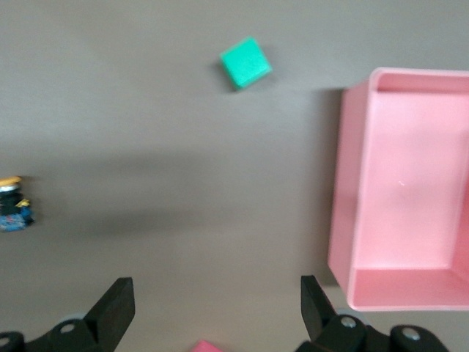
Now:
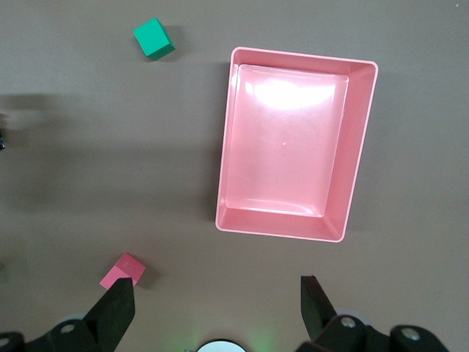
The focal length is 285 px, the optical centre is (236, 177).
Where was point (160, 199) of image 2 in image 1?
[248, 269]
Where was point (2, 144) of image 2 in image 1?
[31, 217]
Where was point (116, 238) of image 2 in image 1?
[190, 325]
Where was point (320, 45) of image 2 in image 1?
[449, 58]
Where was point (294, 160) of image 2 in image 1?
[417, 202]
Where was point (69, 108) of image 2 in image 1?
[123, 162]
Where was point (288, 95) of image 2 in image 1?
[410, 124]
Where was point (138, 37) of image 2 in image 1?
[231, 63]
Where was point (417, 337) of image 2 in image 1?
on the gripper
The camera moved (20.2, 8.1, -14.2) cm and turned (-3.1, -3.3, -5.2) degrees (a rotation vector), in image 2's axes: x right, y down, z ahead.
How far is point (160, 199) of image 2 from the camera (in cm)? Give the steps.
Same point in image 1: (248, 269)
Lens distortion: small
With the camera's turn undone = (248, 269) rotated by (3.1, 3.3, 5.2) degrees = (257, 254)
Parallax in x = 257 - 160 = 97 px
Pixels from centre = 257 - 236 = 21 px
Depth = (focal length * move right - pixels from centre * move ahead) / parallax = (285 * 20.2 - 21 * (-14.2)) / 97 = (5757 - (-298.2)) / 97 = 6055.2 / 97 = 62.4 cm
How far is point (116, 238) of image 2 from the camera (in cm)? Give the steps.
Same point in image 1: (190, 325)
Lens distortion: small
With the camera's turn undone = (190, 325) rotated by (3.1, 3.3, 5.2) degrees = (196, 301)
Parallax in x = 196 - 116 = 80 px
Pixels from centre = 196 - 236 = -40 px
Depth = (focal length * move right - pixels from centre * move ahead) / parallax = (285 * 20.2 - (-40) * (-14.2)) / 80 = (5757 - 568) / 80 = 5189 / 80 = 64.9 cm
